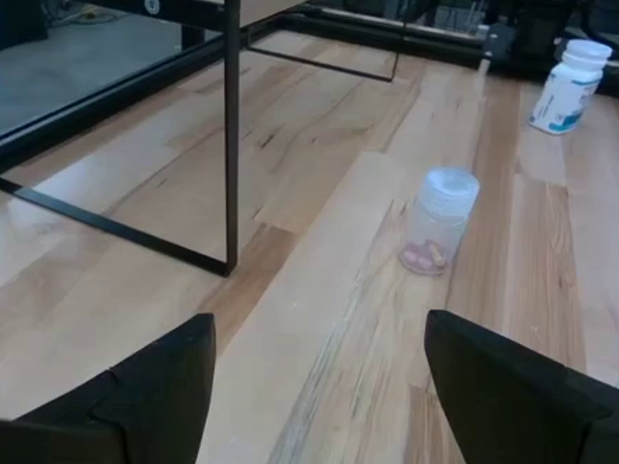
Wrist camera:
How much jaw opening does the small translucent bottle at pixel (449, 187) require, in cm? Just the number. 3
